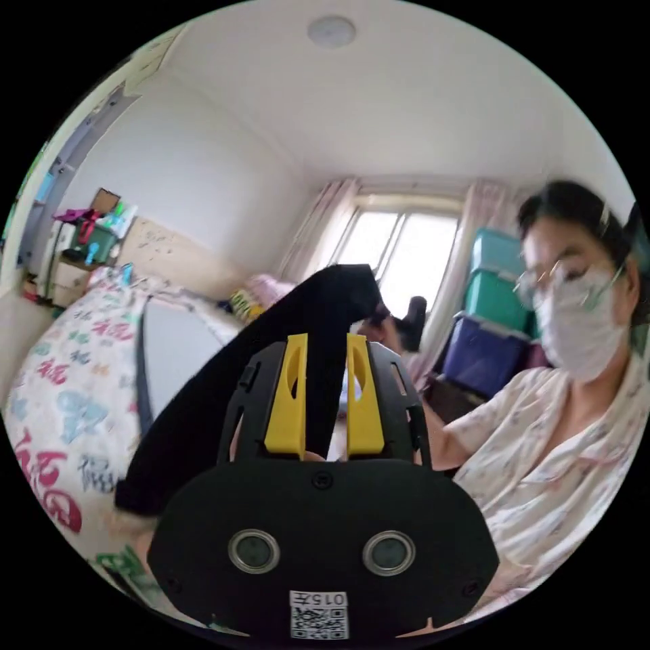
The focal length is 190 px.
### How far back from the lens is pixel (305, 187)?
Somewhere near 287.2 centimetres.

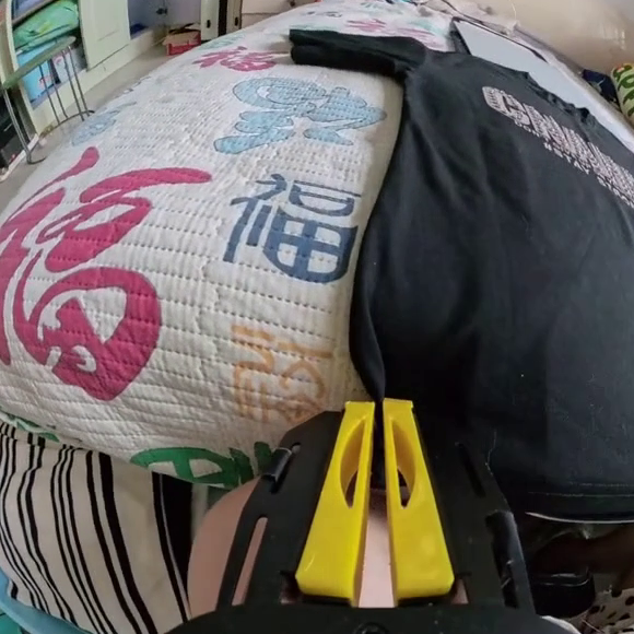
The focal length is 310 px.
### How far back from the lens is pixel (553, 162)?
Somewhere near 34.3 centimetres.

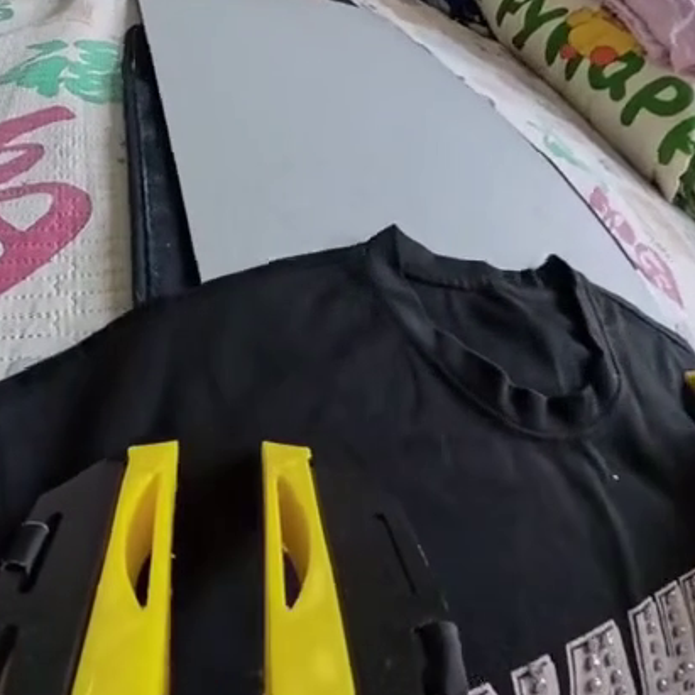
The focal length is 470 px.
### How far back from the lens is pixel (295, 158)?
Somewhere near 41.9 centimetres.

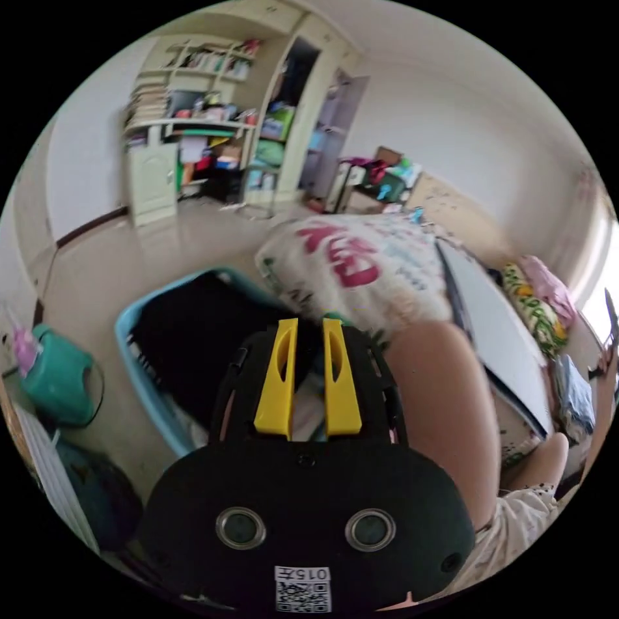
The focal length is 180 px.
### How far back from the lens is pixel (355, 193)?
Somewhere near 219.2 centimetres.

